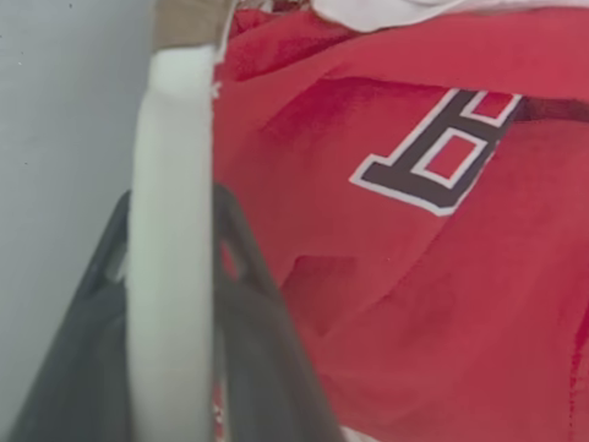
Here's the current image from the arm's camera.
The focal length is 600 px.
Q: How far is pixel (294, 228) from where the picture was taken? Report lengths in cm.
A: Maybe 18.2 cm.
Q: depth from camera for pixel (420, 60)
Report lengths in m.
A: Somewhere near 0.206 m.
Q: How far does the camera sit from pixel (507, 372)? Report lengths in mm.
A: Depth: 225 mm.
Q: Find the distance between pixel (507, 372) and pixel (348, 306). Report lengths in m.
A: Approximately 0.072 m.
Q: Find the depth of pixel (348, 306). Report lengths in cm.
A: It's 18.8 cm away.
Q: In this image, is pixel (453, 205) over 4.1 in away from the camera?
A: Yes.
